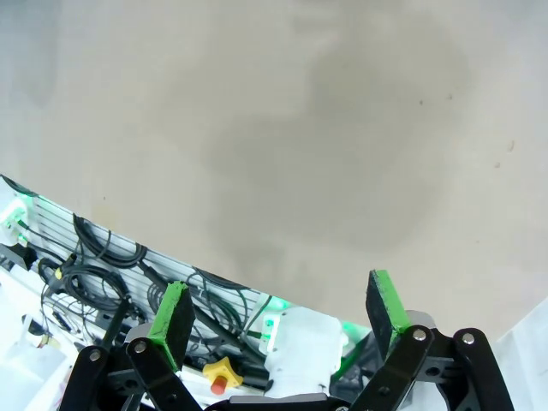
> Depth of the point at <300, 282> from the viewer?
Approximately 355 mm
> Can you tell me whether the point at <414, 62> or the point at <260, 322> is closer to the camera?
The point at <414, 62>
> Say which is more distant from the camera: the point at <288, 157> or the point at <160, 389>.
The point at <288, 157>
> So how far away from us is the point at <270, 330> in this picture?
Approximately 591 mm
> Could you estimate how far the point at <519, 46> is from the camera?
Approximately 169 mm
